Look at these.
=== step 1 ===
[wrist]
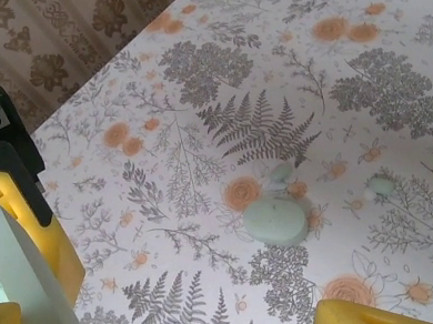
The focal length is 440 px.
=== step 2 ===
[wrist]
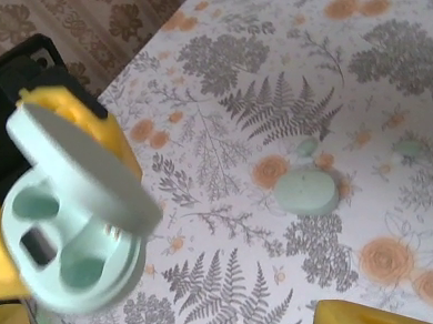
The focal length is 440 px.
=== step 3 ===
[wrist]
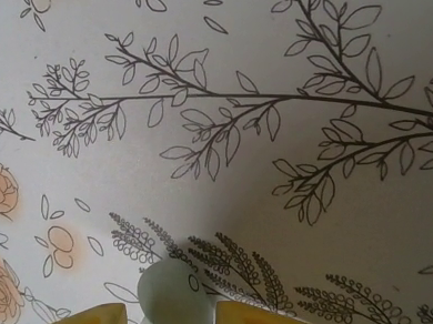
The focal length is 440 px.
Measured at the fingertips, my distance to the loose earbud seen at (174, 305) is 0.9 centimeters.
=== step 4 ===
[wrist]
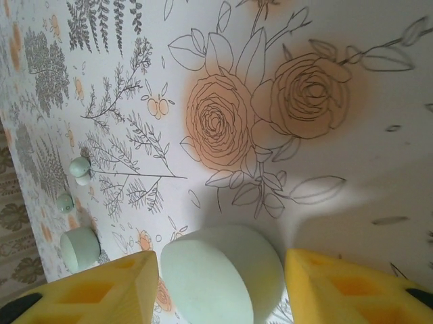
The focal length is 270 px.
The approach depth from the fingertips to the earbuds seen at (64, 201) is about 18.1 centimeters.
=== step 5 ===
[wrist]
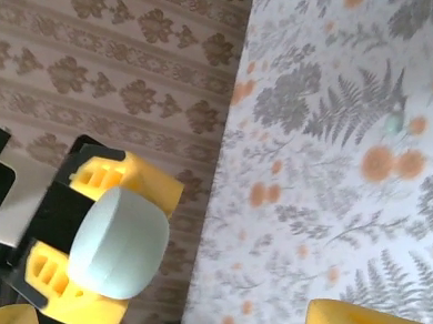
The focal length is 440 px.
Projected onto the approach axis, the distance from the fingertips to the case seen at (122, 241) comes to 5.3 centimeters.
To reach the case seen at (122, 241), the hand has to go left.
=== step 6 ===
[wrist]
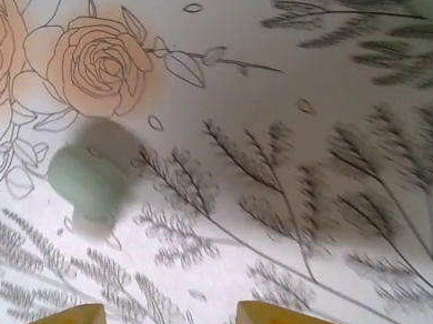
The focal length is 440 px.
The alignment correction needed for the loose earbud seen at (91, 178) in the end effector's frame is 2.1 centimeters left and 1.8 centimeters up.
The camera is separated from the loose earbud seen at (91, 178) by 11.6 centimeters.
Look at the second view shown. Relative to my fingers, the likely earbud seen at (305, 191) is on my right.
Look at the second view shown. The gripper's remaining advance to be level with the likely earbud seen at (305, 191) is 28.4 centimeters.
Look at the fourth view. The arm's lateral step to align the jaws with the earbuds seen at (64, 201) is 17.3 centimeters left.
